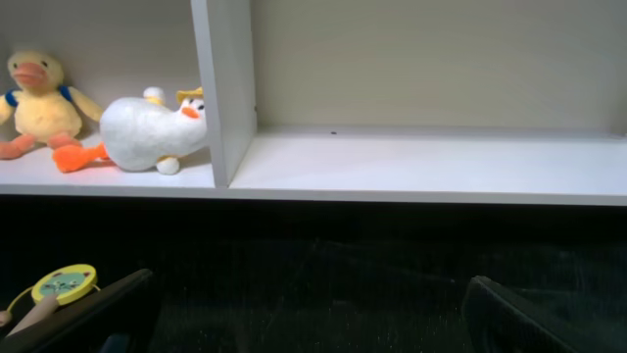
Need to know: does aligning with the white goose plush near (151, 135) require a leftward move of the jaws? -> yep
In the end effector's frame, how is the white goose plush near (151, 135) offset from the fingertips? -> 16.5 cm to the left / 3.9 cm down / 22.5 cm forward
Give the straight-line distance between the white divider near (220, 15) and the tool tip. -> 28.1 cm
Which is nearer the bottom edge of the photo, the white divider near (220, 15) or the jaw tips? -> the jaw tips
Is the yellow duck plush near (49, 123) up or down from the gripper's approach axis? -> down
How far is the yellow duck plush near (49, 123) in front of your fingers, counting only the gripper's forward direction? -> 28.6 cm
